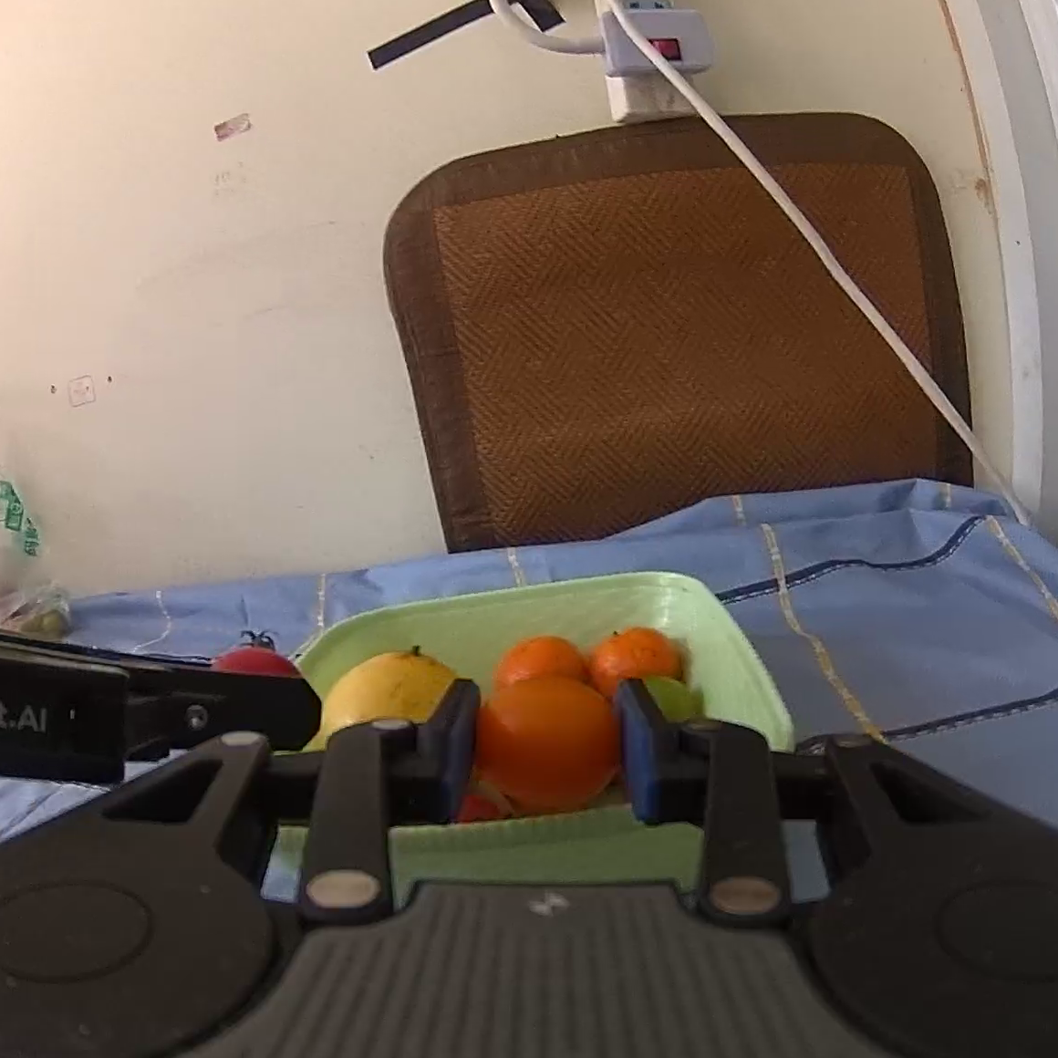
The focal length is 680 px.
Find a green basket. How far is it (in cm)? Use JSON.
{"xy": [464, 630], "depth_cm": 32.2}
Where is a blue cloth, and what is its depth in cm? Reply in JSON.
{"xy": [905, 613], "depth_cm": 32.8}
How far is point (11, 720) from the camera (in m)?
0.075
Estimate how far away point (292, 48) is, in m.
0.401
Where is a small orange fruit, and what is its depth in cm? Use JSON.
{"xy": [540, 655], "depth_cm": 28.4}
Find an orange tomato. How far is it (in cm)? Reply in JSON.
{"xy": [545, 732], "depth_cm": 13.5}
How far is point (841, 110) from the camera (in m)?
0.378
